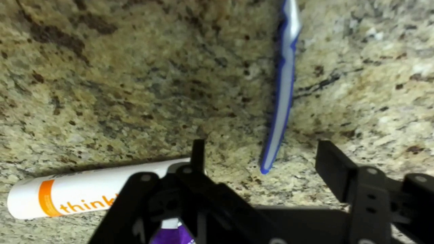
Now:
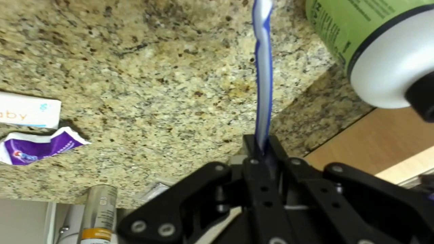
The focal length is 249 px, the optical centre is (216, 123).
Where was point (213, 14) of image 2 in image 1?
out of view
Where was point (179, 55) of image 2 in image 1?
[398, 86]
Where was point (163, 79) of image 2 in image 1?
[353, 132]
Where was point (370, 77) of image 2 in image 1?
out of view
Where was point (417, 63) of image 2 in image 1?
out of view
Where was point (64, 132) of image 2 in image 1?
hidden
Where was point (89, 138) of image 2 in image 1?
hidden
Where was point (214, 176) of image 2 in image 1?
on the gripper
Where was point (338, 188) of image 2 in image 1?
on the gripper
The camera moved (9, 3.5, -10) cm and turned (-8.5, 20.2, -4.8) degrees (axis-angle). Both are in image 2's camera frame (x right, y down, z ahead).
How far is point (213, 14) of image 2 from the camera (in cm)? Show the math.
In image 1: out of view, so can't triangulate
Estimated depth ≈ 23.3 cm
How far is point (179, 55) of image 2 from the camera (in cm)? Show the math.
In image 1: (398, 86)
Lens distortion: small
Without the rotation = (398, 86) rotated by (8.5, -20.2, 4.8) degrees = (293, 66)
Parallax in x = 293 − 179 = 114 px
Pixels from centre = 293 − 216 = 77 px
Depth = (focal length × move right − pixels from centre × move ahead) ÷ parallax = (249 × 9 − 77 × (-10)) ÷ 114 = (2241 − (-770)) ÷ 114 = 3011 ÷ 114 = 26.4 cm
